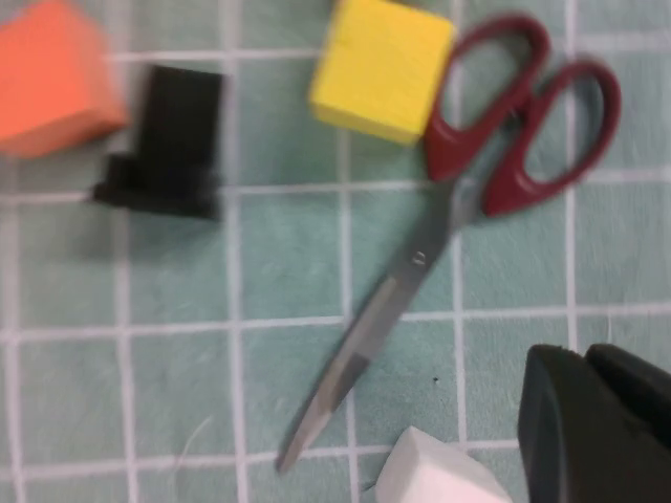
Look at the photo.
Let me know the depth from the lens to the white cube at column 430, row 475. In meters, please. about 0.20 m
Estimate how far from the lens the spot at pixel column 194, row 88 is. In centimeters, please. about 22 cm
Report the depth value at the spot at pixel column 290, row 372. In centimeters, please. about 23 cm
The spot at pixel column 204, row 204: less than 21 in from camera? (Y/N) Y
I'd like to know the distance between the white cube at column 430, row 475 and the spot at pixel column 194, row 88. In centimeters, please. about 15 cm
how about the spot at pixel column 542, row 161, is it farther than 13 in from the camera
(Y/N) N
